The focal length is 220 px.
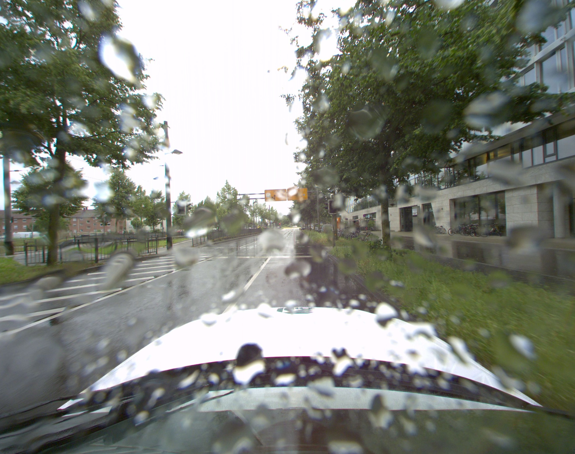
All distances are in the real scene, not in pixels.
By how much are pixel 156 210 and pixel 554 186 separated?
189ft

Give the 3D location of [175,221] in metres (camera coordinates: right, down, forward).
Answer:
(-30.84, -1.05, 57.16)

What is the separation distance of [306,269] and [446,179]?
20.4 m

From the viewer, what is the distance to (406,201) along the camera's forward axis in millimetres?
31049

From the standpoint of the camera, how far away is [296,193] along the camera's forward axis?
32.0 m

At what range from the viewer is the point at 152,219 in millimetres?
47169

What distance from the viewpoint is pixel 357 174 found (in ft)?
29.3

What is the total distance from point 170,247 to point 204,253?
3.91m

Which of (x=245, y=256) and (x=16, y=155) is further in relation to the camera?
(x=245, y=256)

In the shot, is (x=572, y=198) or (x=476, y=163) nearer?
(x=572, y=198)

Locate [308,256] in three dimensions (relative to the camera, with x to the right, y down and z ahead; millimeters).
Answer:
(875, 1501, 10785)

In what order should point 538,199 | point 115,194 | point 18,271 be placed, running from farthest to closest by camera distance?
point 115,194 → point 538,199 → point 18,271

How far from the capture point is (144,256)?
10.4 meters

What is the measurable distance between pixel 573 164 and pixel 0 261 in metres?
31.0

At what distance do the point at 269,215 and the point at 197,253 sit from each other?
5703 centimetres

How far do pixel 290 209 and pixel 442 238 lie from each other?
1279 inches

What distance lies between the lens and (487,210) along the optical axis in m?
19.2

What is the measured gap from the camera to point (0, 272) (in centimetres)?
755

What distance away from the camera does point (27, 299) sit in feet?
16.0

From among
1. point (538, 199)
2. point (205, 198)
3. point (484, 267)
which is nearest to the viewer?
point (484, 267)

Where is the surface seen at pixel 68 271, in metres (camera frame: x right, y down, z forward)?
(-7.27, 1.48, 7.01)

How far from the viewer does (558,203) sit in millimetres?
13910

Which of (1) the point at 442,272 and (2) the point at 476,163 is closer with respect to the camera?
(1) the point at 442,272
